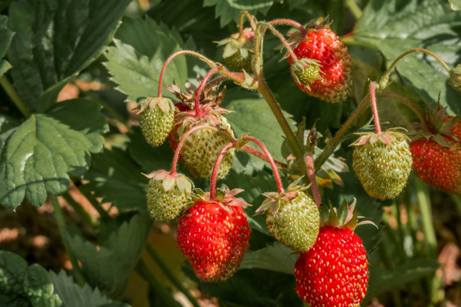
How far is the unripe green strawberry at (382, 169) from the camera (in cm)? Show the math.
Endpoints: (384, 130), (384, 200)
Actual size ≈ 2.3 cm
Size in the image = 200 - 130 = 70 px
Focal length ≈ 1560 px
Depth = focal length · actual size / size in the image = 1560 · 2.3 / 70 = 51.3 cm
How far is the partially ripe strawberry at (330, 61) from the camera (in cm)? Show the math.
Endpoints: (312, 20), (331, 102)
Actual size ≈ 3.0 cm
Size in the image = √((331 - 312)² + (102 - 20)²) = 84 px
Depth = focal length · actual size / size in the image = 1560 · 3.0 / 84 = 55.7 cm
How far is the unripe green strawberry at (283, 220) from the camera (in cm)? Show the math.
Endpoints: (276, 191), (303, 252)
Actual size ≈ 2.2 cm
Size in the image = √((303 - 276)² + (252 - 191)²) = 67 px
Depth = focal length · actual size / size in the image = 1560 · 2.2 / 67 = 51.2 cm
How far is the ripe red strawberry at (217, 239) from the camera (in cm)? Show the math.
Endpoints: (217, 189), (217, 280)
Actual size ≈ 3.1 cm
Size in the image = 280 - 189 = 91 px
Depth = focal length · actual size / size in the image = 1560 · 3.1 / 91 = 53.1 cm
